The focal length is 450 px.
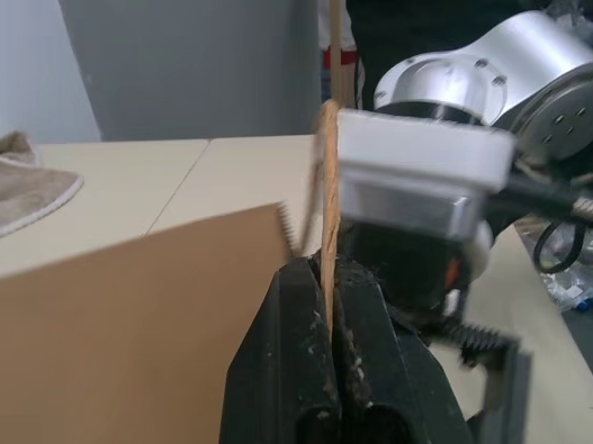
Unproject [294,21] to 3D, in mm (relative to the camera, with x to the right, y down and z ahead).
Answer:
(-6, -416, 933)

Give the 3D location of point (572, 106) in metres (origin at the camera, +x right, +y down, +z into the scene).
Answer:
(0.137, -0.058, 0.227)

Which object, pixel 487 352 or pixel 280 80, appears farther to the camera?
pixel 280 80

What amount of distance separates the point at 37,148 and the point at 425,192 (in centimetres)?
72.5

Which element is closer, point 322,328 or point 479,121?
point 322,328

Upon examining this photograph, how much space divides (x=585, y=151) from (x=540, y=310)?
0.146 metres

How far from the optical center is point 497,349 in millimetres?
147

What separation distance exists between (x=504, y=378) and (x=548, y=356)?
0.677ft

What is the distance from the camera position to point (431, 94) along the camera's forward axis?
0.206m

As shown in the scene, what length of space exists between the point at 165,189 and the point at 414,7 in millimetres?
661

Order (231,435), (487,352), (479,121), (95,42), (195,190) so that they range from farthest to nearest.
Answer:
(95,42) → (195,190) → (479,121) → (487,352) → (231,435)

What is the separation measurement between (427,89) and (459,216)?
0.320 ft

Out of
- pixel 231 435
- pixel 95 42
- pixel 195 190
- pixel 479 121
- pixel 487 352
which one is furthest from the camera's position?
pixel 95 42

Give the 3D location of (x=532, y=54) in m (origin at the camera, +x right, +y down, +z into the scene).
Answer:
(0.115, -0.082, 0.221)

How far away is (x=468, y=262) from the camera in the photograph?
15.1 cm

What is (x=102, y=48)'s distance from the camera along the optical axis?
0.893m

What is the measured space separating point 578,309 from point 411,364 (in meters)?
1.258

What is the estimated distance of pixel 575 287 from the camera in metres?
1.107

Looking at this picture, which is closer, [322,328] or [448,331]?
[322,328]

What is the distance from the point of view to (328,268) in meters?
0.077

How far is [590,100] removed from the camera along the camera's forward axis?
228mm

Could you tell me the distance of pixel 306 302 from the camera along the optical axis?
0.069 m

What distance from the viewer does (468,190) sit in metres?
0.132
